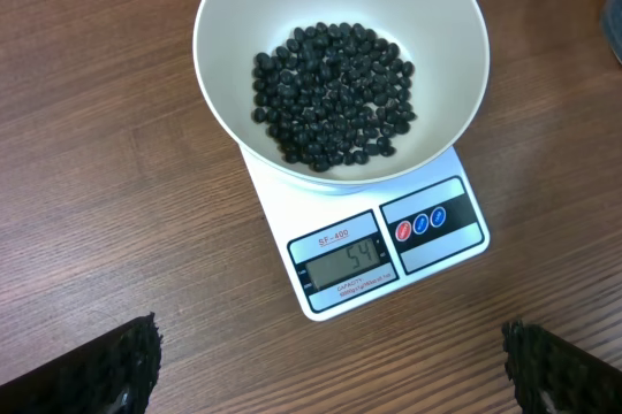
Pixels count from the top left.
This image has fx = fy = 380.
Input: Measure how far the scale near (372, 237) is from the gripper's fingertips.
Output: 18 cm.
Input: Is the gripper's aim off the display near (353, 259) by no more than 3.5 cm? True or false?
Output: False.
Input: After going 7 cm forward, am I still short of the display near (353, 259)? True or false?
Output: True.
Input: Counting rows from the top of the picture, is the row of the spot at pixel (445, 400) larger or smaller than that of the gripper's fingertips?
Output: Larger.
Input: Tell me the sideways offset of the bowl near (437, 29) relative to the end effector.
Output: 6 cm to the right.
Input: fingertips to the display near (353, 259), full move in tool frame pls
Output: 1 cm to the right, 8 cm down, 16 cm forward.
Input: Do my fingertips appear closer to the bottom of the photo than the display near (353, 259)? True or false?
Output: True.
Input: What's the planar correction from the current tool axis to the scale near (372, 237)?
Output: 2 cm to the right, 7 cm down.
